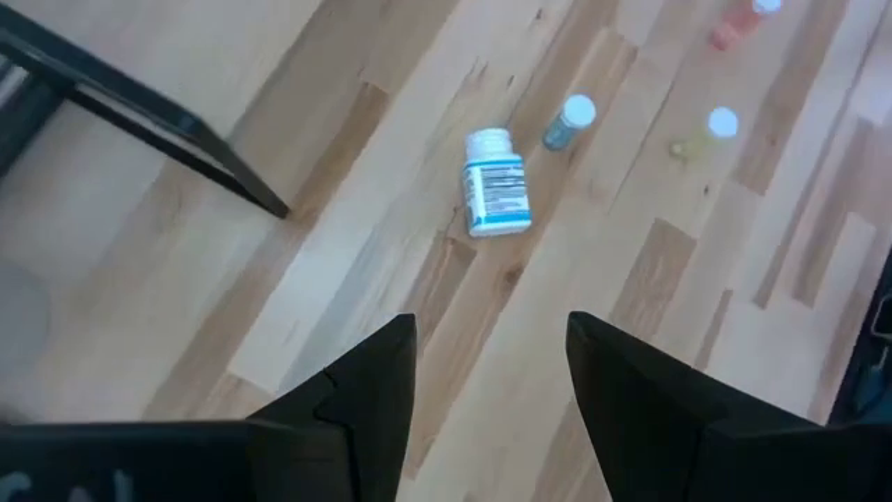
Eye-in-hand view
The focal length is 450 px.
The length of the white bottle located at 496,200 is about 9.0 centimeters.
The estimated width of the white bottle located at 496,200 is 5.0 centimeters.
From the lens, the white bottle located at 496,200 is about 36.6 centimeters away.
